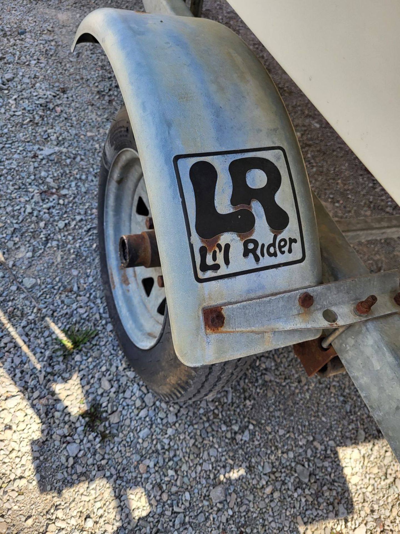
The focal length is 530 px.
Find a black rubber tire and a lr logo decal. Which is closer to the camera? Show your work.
Black rubber tire: at (162, 353), depth ≈ 83.6 cm
Lr logo decal: at (240, 212), depth ≈ 68.1 cm
Comparison: 68.1 < 83.6
Closer: lr logo decal
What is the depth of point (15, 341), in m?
1.077
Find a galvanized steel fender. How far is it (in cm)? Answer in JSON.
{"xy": [226, 139], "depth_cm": 68.7}
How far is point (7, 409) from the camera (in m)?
0.996
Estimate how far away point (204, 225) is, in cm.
66.3
